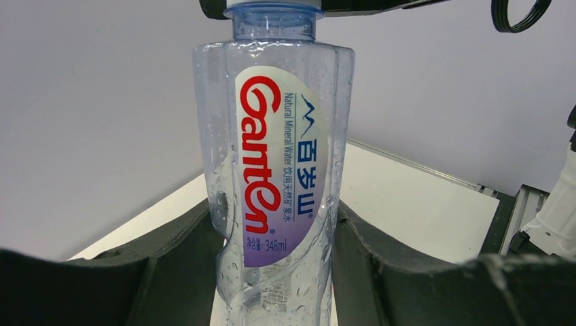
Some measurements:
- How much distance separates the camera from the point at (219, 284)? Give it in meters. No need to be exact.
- Looks like 0.12 m.
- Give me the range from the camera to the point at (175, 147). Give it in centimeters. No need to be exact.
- Looks like 78 cm.
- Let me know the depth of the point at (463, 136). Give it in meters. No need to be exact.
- It's about 0.78 m away.
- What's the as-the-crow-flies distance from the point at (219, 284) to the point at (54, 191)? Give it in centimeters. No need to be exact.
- Roughly 65 cm in a straight line.
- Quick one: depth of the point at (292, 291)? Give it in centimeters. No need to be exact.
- 10 cm.
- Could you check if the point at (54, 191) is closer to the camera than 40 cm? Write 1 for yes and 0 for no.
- 0
